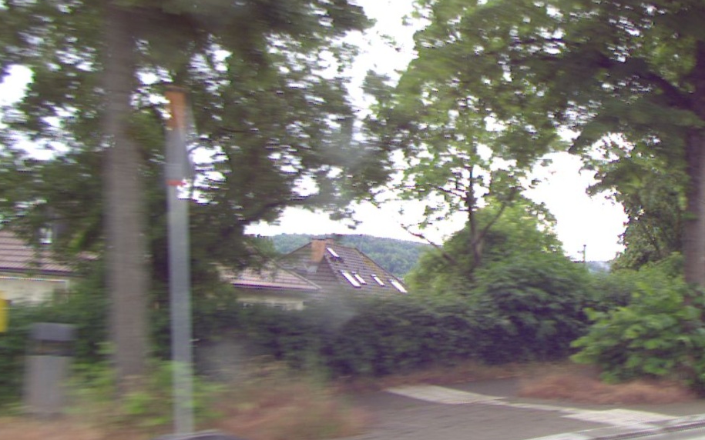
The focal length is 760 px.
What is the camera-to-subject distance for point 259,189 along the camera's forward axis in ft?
39.2

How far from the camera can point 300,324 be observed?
11818 millimetres

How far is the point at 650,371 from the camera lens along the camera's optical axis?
32.0ft

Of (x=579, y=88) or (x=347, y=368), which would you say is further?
(x=347, y=368)

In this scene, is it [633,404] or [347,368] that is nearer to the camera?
[633,404]

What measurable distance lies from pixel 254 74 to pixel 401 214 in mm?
10185

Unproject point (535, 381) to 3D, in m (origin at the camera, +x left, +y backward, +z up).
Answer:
(-2.60, -10.42, -2.20)

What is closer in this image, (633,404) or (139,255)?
(139,255)

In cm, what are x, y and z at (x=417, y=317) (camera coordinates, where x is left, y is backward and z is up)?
(-112, -1272, -158)

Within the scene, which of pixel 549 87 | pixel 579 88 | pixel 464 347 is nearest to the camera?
pixel 579 88

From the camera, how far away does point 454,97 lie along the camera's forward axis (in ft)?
42.1

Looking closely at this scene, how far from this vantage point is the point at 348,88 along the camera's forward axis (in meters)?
13.6

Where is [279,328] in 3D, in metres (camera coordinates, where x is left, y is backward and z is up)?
(1.08, -11.66, -1.59)

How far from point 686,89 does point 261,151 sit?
6431 millimetres

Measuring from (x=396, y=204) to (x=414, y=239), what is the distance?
4.03 ft

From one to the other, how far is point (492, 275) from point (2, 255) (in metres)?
21.6

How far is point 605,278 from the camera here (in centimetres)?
1527

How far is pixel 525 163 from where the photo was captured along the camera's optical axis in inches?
551

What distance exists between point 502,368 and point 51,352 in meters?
7.44

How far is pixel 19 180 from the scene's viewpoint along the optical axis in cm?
1204

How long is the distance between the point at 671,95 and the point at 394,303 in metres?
5.36

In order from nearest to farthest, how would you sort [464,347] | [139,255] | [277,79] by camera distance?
[139,255] → [277,79] → [464,347]

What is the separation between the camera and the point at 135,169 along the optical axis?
7.24 m
